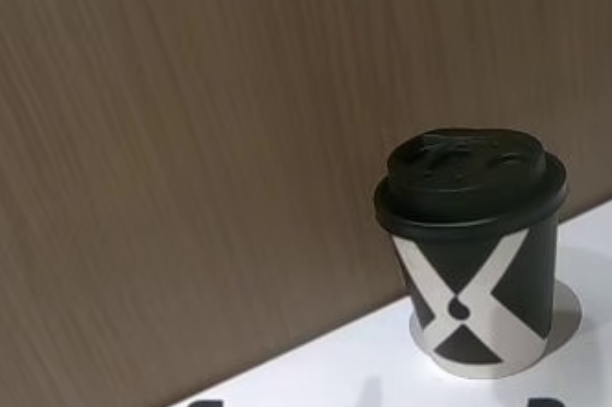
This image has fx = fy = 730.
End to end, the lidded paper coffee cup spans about 12.1 centimetres.
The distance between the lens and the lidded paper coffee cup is 31.4 centimetres.
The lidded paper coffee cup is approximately 7.4 centimetres in width.
